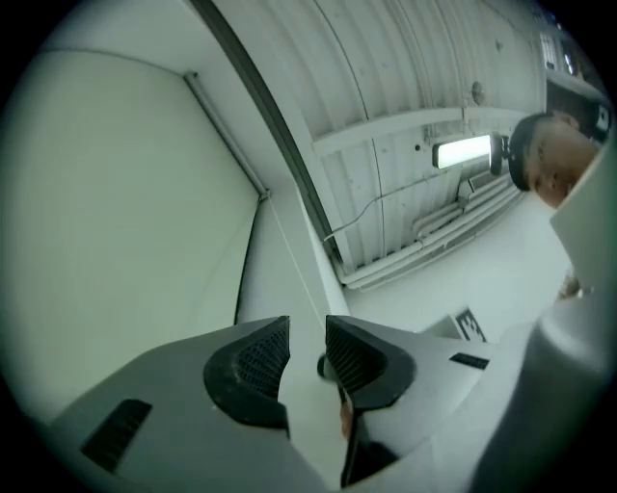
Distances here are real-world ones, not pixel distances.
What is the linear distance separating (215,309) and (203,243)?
14.9cm

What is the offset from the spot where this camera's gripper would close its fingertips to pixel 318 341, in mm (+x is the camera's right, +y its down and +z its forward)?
(5, 108, 112)

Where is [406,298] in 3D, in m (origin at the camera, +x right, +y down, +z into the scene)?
(1.114, 0.601, 1.473)

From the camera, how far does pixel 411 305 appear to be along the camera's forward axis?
1.400 metres

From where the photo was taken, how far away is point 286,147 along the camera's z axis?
2.997 feet

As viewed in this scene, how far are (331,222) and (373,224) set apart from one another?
63.5cm

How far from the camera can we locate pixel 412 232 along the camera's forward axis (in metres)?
1.704

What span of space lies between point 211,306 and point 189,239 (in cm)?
14.6

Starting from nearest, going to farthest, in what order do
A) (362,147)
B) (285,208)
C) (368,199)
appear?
1. (285,208)
2. (362,147)
3. (368,199)

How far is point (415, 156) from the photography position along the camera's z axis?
1057 millimetres

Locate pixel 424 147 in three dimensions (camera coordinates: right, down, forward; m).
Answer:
(1.069, -0.934, 1.002)

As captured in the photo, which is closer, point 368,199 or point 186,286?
point 186,286

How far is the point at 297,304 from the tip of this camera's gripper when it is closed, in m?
0.190

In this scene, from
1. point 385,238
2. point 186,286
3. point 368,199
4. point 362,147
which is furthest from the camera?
point 385,238

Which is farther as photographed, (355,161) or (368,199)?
(368,199)

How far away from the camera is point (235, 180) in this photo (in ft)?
1.822

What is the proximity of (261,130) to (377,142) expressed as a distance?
2.951 feet

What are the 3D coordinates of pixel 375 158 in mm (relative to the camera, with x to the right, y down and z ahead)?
(539, -740, 1050)

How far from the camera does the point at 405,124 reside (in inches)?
28.38

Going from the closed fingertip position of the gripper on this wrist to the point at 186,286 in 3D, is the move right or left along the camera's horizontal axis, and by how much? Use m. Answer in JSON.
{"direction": "left", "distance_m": 0.230}

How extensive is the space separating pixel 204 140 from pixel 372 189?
4.213 ft

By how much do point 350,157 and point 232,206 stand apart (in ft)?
3.242

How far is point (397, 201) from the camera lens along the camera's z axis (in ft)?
4.468

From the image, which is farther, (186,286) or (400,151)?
(400,151)

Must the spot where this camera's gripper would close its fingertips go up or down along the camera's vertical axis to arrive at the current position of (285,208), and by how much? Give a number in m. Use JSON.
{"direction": "up", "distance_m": 0.211}

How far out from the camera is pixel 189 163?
0.300m

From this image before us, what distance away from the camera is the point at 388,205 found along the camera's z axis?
4.529 feet
